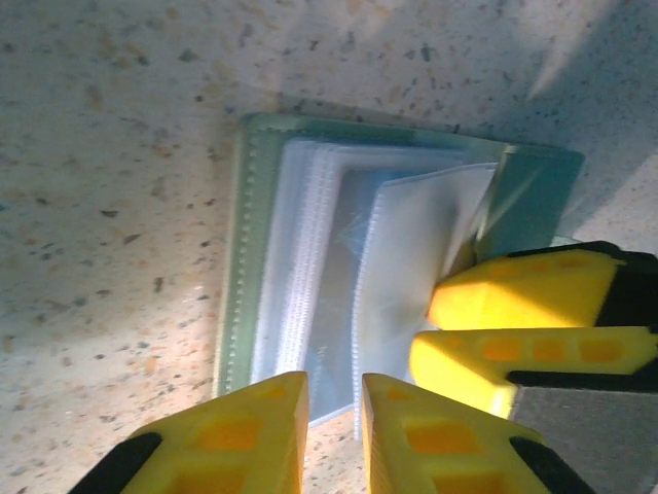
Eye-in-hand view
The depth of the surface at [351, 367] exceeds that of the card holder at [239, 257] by 0.032 m.
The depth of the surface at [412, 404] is 0.073 m.
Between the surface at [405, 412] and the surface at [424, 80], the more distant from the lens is the surface at [424, 80].
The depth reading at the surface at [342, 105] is 0.107 m.
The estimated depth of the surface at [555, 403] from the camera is 0.092 m.
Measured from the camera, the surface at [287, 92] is 0.097 m away.
